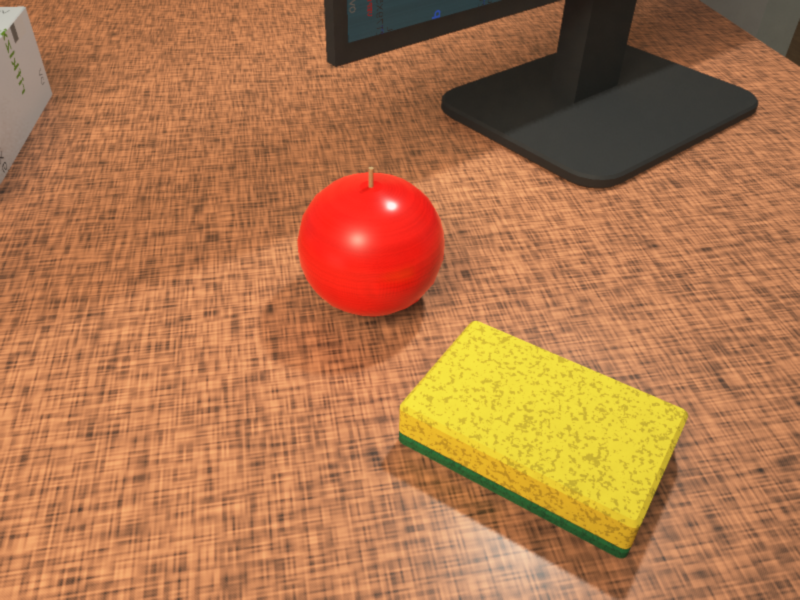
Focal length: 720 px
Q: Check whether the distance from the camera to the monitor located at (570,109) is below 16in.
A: no
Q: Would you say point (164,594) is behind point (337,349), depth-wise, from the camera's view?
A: no
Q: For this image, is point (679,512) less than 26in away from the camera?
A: yes
